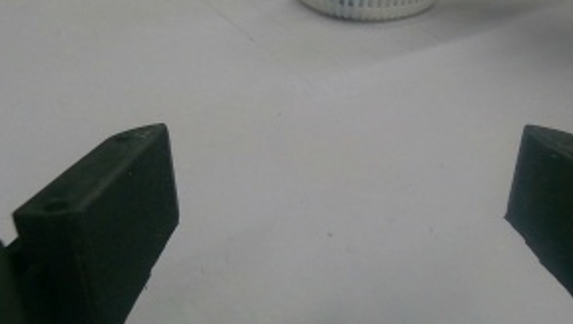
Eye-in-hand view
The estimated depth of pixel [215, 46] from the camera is 0.300 metres.
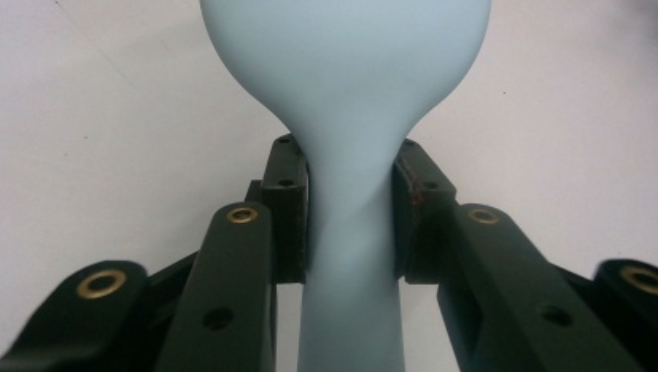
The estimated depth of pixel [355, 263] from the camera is 0.084 metres.
